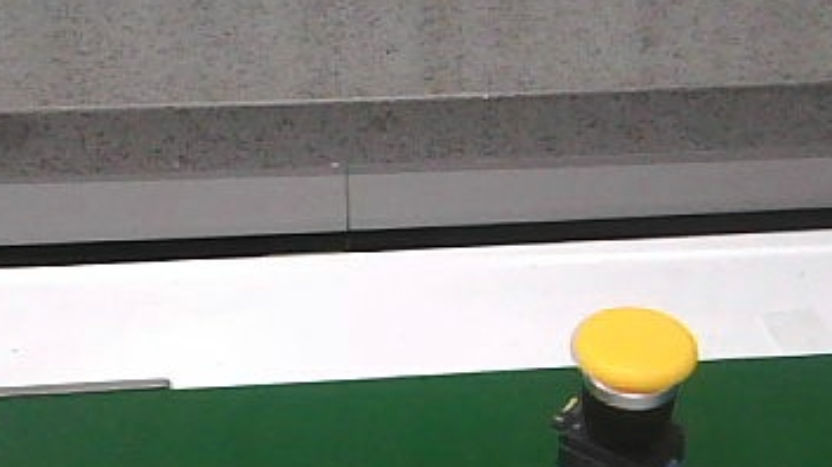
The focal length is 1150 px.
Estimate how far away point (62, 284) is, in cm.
63.8
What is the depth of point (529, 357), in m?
0.578
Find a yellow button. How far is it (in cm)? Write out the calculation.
Pixel: (630, 347)
Edge pixels: (573, 350), (696, 350)
Apparent span = 696 - 573 = 123 px
True span ~ 3.7 cm
Depth = focal length * true span / apparent span = 1150 * 3.7 / 123 = 34.6 cm
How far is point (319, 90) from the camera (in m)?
0.608
